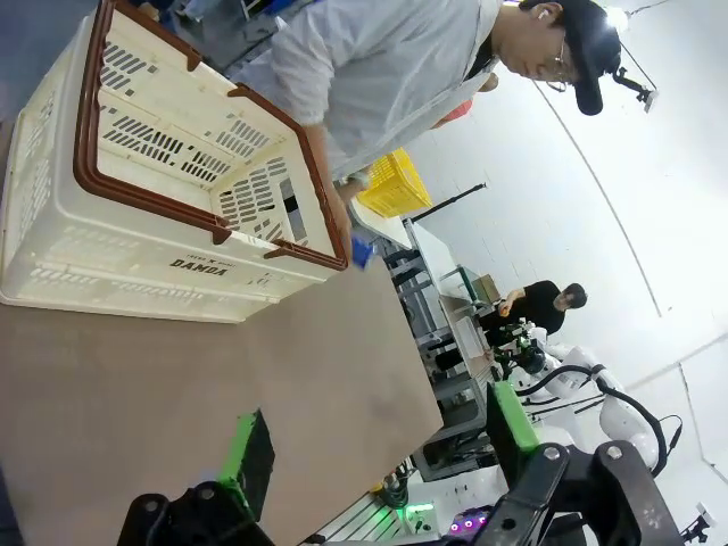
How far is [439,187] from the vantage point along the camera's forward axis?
4998 mm

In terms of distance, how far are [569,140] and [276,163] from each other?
15.558ft

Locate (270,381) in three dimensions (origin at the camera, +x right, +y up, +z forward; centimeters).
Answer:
(-15.4, -16.4, 63.8)

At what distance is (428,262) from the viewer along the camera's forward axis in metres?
2.839

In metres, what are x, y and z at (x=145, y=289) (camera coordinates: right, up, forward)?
(-0.235, -0.010, 0.397)

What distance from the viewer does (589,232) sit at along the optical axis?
4197mm

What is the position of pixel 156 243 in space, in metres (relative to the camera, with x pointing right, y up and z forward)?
(-0.179, 0.031, 0.322)

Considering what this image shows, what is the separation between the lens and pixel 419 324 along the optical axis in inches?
182.88

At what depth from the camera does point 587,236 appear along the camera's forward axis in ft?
13.802

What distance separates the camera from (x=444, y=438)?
3.056 m

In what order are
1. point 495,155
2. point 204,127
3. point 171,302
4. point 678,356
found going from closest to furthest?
point 171,302 → point 204,127 → point 678,356 → point 495,155

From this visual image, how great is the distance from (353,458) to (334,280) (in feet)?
1.443

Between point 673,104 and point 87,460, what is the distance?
575.2cm

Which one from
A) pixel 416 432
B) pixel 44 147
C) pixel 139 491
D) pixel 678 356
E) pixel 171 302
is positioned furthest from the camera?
pixel 678 356

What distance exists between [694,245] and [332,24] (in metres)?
4.816

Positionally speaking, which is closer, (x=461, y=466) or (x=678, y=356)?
(x=461, y=466)

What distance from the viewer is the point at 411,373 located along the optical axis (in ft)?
3.916

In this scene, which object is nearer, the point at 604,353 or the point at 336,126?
the point at 336,126

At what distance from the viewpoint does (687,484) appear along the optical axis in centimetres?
311.4

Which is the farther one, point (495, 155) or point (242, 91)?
point (495, 155)

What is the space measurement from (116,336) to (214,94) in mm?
327

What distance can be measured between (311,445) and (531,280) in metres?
4.302

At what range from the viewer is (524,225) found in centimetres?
451.8
